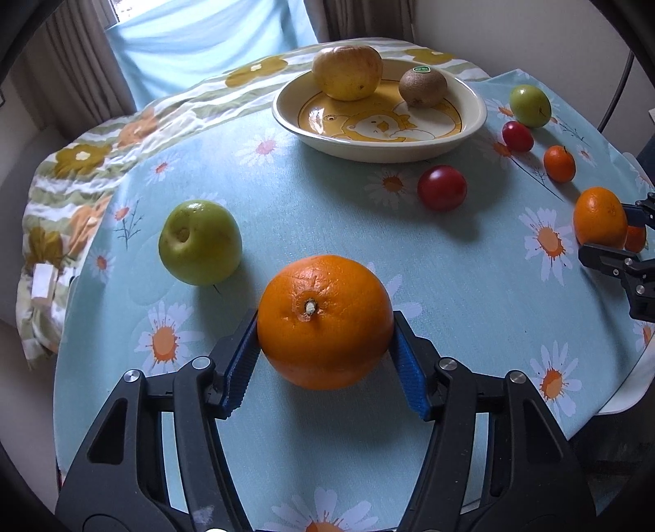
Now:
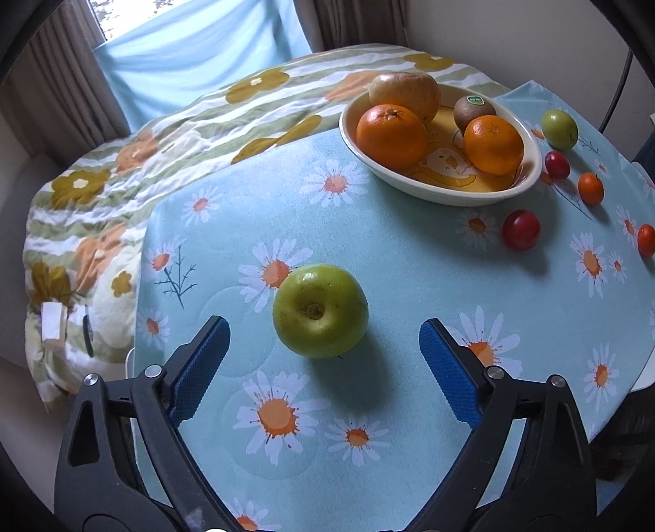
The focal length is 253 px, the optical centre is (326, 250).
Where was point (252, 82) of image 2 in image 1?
[252, 68]
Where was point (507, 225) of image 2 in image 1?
[423, 180]
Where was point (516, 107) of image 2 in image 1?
[492, 89]
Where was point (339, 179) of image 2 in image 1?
[270, 143]
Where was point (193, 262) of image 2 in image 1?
[142, 213]
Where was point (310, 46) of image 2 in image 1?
[317, 36]
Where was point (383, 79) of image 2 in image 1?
[323, 52]
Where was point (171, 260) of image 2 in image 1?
[129, 212]
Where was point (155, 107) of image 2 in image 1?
[163, 88]
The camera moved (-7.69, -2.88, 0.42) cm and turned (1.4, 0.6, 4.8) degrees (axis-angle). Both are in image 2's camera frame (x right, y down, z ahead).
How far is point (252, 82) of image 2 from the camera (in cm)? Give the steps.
In image 1: (252, 68)
Lens distortion: too large to triangulate
Depth by eye ≈ 82.1 cm
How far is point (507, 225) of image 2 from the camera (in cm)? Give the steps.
In image 1: (423, 180)
Lens distortion: too large to triangulate
Depth by eye ≈ 15.1 cm
